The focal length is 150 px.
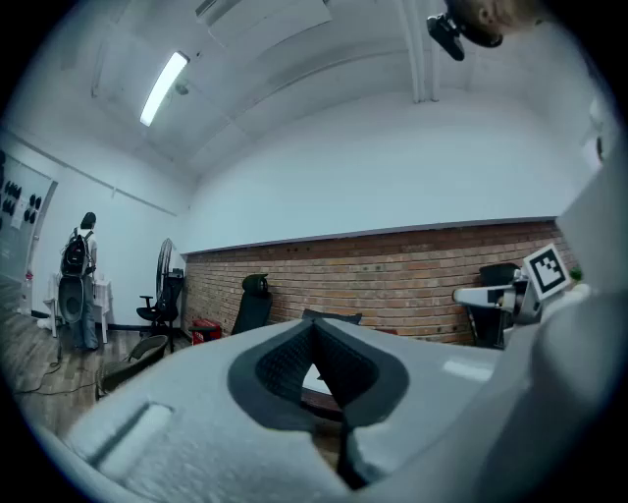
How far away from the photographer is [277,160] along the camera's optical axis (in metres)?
1.440

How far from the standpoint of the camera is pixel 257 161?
5.256ft

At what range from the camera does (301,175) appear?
1231 millimetres

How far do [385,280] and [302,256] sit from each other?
64.8cm

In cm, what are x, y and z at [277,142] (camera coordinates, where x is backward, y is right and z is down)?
(-154.0, -44.0, -128.4)

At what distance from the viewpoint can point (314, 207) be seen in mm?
1094

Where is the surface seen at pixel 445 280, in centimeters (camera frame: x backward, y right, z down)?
(-73.2, 82.5, 19.7)

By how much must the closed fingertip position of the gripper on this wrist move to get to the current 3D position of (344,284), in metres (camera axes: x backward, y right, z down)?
(-0.896, 0.211, 0.194)

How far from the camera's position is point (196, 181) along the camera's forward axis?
2.362 m

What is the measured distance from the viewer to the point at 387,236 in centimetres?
95.9

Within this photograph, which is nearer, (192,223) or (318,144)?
(318,144)

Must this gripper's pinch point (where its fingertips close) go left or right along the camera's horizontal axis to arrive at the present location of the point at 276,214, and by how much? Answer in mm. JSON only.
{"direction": "left", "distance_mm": 333}

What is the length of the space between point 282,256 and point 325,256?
40.5cm

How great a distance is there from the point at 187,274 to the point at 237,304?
1538 millimetres

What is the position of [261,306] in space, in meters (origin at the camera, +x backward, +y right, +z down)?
(-1.002, -0.378, 0.414)

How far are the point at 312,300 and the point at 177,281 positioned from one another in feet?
7.444

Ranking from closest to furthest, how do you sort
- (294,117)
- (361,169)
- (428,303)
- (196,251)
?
(428,303), (361,169), (294,117), (196,251)

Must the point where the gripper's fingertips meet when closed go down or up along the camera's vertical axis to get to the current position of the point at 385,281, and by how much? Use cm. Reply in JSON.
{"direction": "down", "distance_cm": 15.9}

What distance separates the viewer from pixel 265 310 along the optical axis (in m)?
0.950

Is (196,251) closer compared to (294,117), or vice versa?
(294,117)

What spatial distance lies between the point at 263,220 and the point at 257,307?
0.754 metres

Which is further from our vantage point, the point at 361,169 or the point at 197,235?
the point at 197,235

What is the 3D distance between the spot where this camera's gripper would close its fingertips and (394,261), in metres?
0.952

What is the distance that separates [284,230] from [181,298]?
2470mm

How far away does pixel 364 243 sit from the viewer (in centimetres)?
101.6

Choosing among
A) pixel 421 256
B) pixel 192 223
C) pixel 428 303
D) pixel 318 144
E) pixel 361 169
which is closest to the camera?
pixel 428 303

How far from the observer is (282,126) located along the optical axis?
1.617 m
